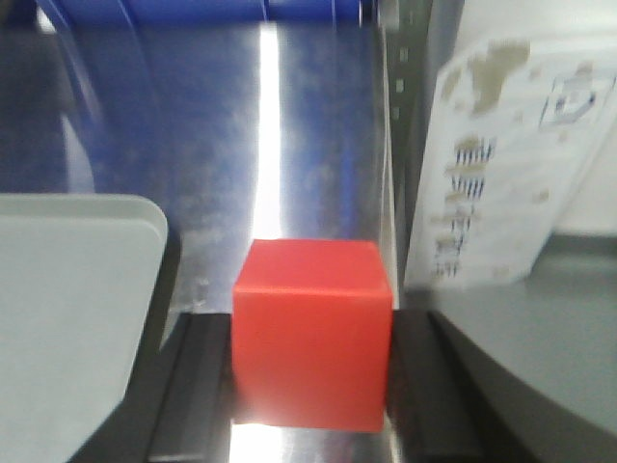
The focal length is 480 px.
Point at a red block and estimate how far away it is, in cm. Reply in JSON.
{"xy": [311, 320], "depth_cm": 9.5}
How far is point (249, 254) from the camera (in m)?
0.114
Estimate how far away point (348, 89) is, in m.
0.389
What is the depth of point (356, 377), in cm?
10.0
